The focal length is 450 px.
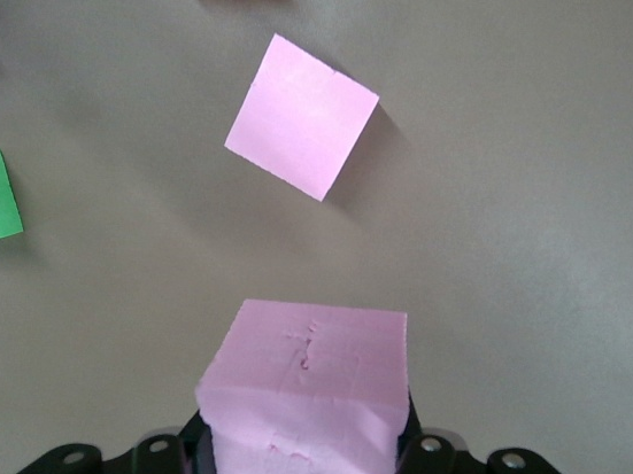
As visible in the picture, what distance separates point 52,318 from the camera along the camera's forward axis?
0.354 m

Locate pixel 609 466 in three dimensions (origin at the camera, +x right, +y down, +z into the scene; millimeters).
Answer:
(229, 180, 328)

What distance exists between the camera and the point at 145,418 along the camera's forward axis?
0.369 m

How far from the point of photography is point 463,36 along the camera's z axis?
26.4 cm

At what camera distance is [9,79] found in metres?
0.307

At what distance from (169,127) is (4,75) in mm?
114

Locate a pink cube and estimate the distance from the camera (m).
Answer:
(307,370), 0.138 m

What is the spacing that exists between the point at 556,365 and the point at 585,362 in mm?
20

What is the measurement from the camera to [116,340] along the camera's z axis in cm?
35.2

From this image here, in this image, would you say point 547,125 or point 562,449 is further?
point 562,449

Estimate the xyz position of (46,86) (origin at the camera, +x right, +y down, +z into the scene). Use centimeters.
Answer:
(-17.8, -9.9, 30.5)

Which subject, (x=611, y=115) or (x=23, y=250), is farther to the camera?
(x=23, y=250)

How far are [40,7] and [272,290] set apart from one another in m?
0.234

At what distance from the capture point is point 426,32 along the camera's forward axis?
0.266m

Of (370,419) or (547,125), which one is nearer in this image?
(370,419)

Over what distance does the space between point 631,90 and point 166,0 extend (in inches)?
11.32

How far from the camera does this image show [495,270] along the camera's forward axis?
299 millimetres

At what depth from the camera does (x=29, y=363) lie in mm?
368
